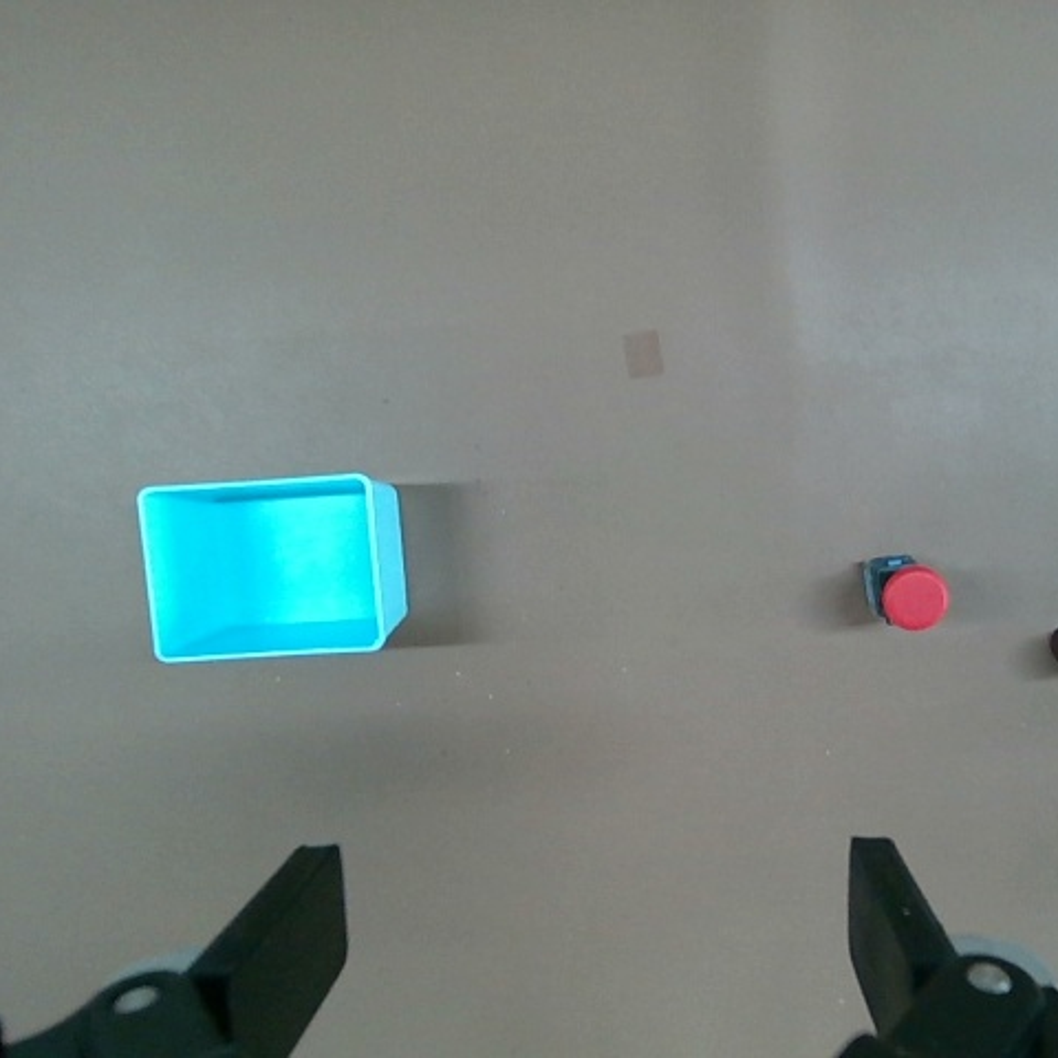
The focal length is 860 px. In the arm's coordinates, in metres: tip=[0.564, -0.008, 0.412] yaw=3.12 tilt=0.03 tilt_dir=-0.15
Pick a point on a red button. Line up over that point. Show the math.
Red button: pixel (915, 594)
Going straight down, the gripper lands at: (661, 578)
Error right in the image ~ 0.151 m
Error up in the image ~ -0.002 m
Image right, in the arm's axes = (cos(yaw), sin(yaw)) = (cos(3.12), sin(3.12)) = (-1.000, 0.022)
Image up, in the arm's axes = (-sin(yaw), cos(yaw)) = (-0.022, -1.000)
Move = error right * image right + error up * image up = 0.151 * (-1.000, 0.022) + (-0.002) * (-0.022, -1.000) = (-0.151, 0.005) m
Goal = tip + move = (0.564, -0.008) + (-0.151, 0.005) = (0.413, -0.003) m
Length of the move = sqrt((-0.151)**2 + 0.005**2) = 0.151 m
Lined up before the move (within 0.02 m)? 0.151 >= 0.02, so no
